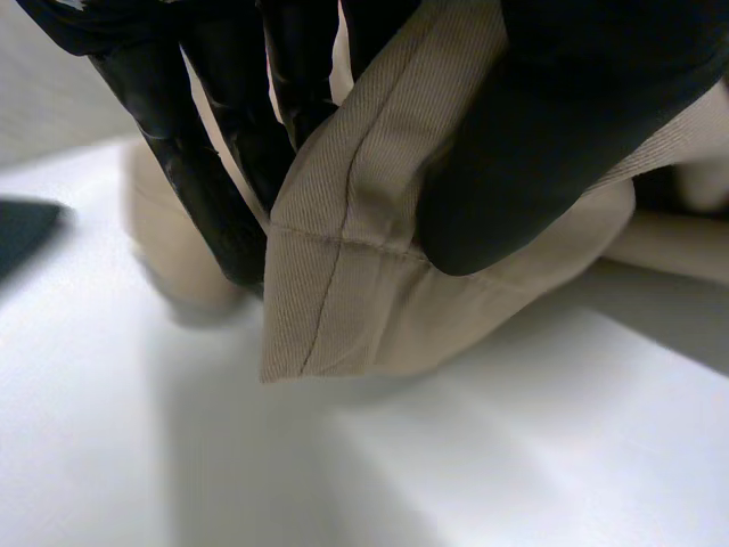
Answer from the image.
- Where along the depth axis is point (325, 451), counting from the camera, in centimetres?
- Approximately 15.1 centimetres.
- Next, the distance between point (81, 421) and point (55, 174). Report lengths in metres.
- Approximately 0.402 metres.
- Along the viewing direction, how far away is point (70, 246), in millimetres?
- Approximately 285 millimetres.
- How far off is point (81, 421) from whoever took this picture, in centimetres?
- Approximately 16.5 centimetres.
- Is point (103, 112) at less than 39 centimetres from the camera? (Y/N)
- N.
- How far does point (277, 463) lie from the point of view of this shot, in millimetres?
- Approximately 149 millimetres.
